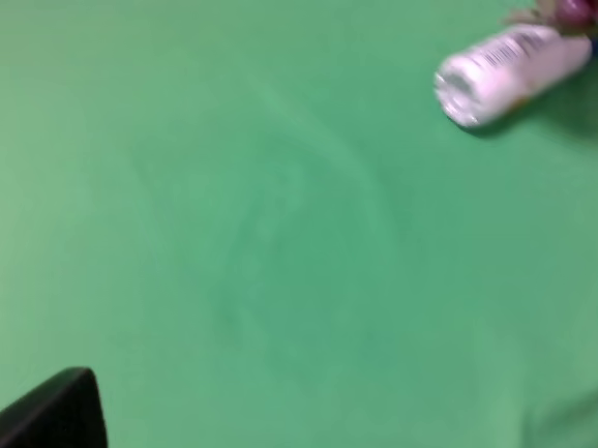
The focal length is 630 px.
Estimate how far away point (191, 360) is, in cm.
35.5
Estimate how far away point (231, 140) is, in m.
0.429
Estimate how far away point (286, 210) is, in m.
0.406
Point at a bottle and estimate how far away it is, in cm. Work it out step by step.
Pixel: (483, 82)
Edges: (497, 35), (529, 99)
Span in the image = sqrt((529 - 497)^2 + (99 - 35)^2) = 72 px
Actual span: about 4.8 cm
Depth = focal length * actual span / span in the image = 630 * 4.8 / 72 = 42.0 cm
